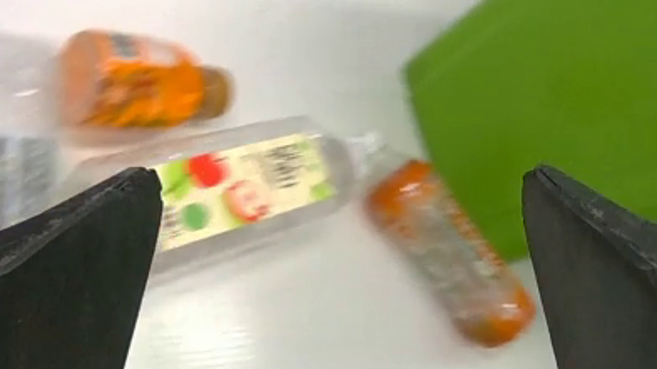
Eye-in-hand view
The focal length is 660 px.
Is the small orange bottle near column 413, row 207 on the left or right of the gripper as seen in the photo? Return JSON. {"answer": "right"}
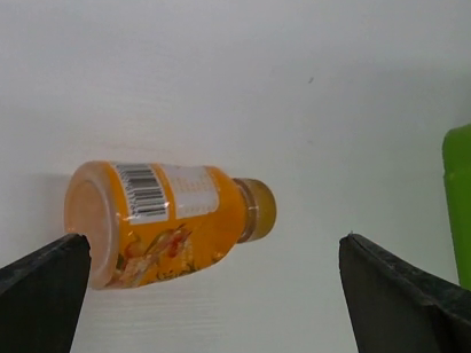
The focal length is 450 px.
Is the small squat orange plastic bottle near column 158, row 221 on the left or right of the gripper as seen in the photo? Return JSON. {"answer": "left"}
